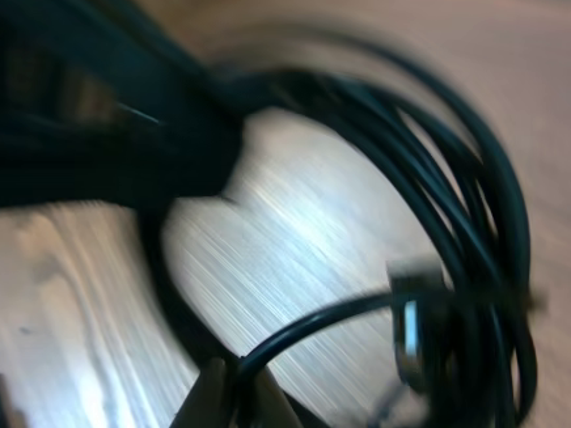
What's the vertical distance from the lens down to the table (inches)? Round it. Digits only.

14

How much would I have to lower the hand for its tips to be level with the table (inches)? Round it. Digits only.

10

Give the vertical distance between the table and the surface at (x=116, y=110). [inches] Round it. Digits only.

12

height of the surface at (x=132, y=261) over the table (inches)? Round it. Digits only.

0

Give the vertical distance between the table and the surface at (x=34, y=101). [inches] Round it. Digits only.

13

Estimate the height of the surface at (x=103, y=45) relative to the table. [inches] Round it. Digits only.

13

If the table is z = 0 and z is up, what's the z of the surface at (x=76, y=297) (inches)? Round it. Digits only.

0

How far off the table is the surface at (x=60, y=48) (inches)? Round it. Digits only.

13

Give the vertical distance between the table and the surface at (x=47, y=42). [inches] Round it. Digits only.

13

